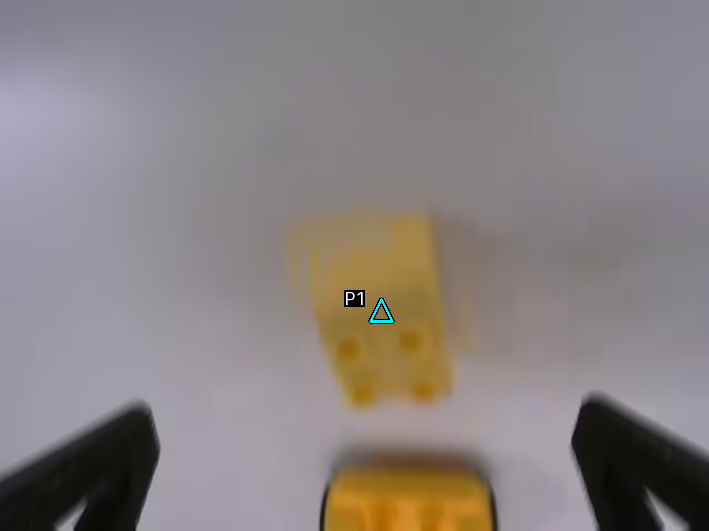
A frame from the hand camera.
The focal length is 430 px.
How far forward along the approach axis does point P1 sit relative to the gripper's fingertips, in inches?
0.8 inches
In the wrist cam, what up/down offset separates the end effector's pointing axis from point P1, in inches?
0.7 inches up
